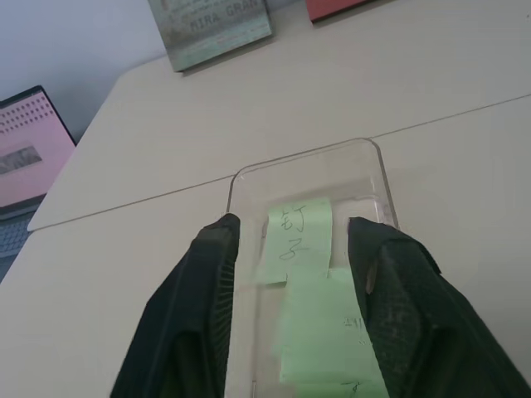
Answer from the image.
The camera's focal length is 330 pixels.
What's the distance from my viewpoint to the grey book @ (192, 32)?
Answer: 0.492 meters
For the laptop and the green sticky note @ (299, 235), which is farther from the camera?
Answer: The laptop
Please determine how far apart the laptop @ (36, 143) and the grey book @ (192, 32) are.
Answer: 0.466 meters
